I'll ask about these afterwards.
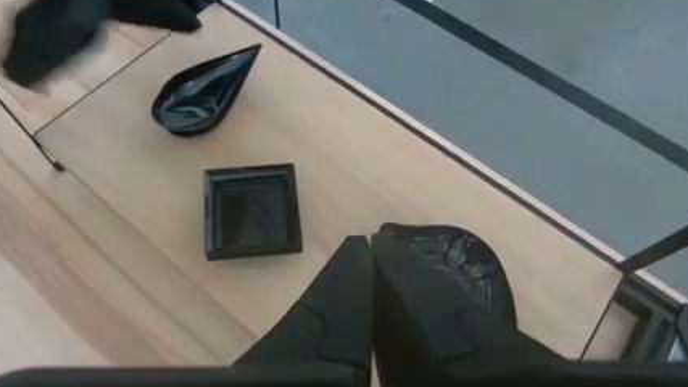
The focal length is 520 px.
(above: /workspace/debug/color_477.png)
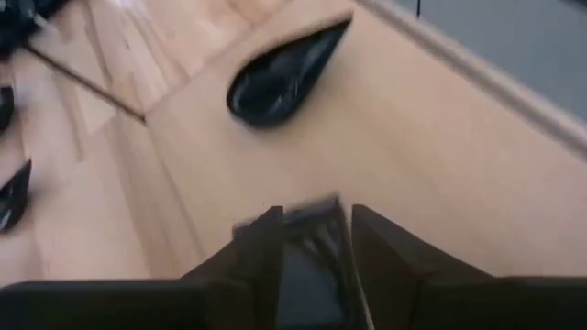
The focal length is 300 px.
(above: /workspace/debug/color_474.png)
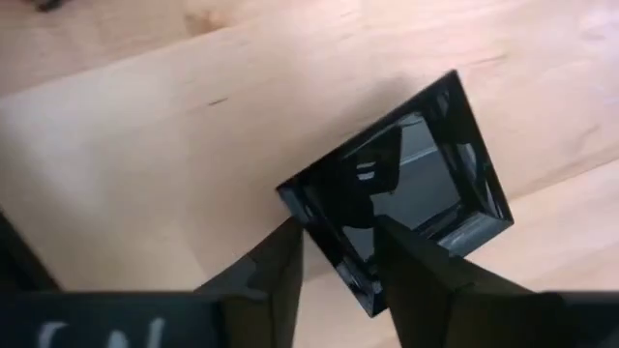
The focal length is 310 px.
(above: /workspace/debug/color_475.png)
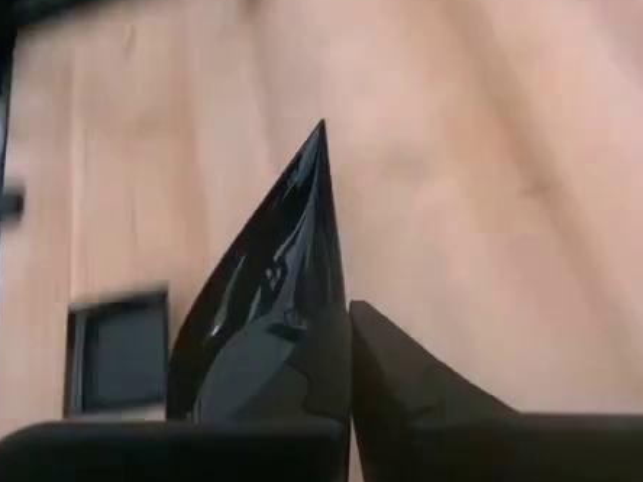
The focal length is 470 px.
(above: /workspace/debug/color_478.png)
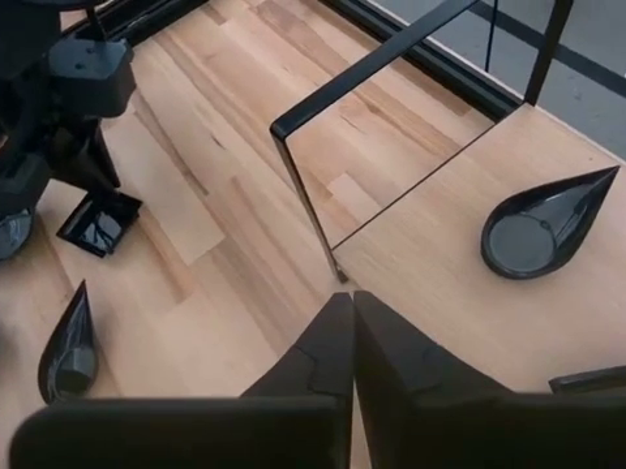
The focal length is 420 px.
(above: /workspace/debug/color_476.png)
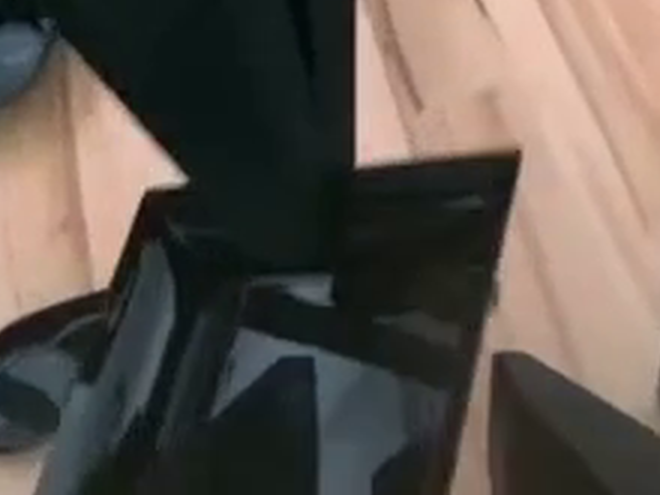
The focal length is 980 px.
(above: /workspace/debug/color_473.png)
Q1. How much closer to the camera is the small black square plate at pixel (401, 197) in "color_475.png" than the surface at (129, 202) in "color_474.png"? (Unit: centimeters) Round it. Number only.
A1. 19

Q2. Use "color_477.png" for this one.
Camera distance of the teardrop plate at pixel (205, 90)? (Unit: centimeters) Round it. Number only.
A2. 39

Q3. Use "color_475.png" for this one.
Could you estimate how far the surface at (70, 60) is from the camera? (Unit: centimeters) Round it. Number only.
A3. 8

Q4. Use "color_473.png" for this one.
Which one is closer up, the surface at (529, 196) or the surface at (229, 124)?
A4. surface at (229, 124)

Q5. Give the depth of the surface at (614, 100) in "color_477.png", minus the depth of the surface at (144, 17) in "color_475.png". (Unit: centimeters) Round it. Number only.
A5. 152

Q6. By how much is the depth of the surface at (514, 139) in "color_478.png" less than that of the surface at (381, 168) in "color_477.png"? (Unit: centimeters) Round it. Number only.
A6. 16

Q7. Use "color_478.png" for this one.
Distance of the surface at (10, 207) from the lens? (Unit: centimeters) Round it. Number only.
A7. 30

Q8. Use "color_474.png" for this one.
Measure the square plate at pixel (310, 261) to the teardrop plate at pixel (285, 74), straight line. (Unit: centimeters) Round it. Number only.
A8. 12

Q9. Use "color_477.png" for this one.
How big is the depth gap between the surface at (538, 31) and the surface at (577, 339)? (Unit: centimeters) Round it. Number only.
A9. 136

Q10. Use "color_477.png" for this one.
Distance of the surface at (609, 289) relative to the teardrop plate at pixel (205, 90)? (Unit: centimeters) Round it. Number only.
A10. 32

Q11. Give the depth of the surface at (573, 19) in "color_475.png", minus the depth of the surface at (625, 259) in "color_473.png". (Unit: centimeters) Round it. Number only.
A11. -24

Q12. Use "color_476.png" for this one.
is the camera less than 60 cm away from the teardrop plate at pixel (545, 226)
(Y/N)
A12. Y

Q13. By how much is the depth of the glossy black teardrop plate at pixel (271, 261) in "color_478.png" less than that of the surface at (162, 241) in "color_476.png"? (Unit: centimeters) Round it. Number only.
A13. 26

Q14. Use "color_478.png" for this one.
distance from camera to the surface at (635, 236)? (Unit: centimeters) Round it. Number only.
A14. 21

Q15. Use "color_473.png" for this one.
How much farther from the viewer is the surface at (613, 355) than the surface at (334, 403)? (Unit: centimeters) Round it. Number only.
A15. 22

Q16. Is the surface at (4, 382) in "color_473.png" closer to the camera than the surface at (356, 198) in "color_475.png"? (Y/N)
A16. N

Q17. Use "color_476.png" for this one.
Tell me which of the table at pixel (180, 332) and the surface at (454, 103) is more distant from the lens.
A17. surface at (454, 103)

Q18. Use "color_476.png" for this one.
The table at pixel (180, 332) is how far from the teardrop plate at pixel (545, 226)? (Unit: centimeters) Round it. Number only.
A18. 28

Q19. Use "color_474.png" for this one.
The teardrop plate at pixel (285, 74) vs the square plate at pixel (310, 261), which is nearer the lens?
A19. square plate

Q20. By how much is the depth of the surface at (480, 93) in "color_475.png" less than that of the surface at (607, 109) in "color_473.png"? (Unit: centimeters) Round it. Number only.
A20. 27

